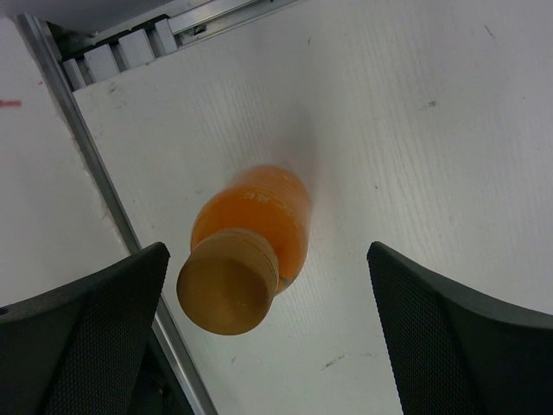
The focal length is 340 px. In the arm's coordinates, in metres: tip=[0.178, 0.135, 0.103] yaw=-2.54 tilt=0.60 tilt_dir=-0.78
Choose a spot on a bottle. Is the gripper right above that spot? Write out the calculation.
Bottle: pixel (251, 231)
Spot straight below the gripper: (263, 265)
Error right in the image ≈ -0.006 m
Error up in the image ≈ 0.014 m
Image right, in the arm's axes = (cos(yaw), sin(yaw)) = (cos(-2.54), sin(-2.54)) = (-0.824, -0.566)
Image up, in the arm's axes = (-sin(yaw), cos(yaw)) = (0.566, -0.824)
Move = error right × image right + error up × image up = -0.006 × (-0.824, -0.566) + 0.014 × (0.566, -0.824) = (0.013, -0.008) m
Target = tip + move = (0.178, 0.135) + (0.013, -0.008) = (0.191, 0.127) m
Distance to move = √(0.013² + (-0.008)²) = 0.015 m
Lined up (within 0.02 m)? 0.015 < 0.02, so yes
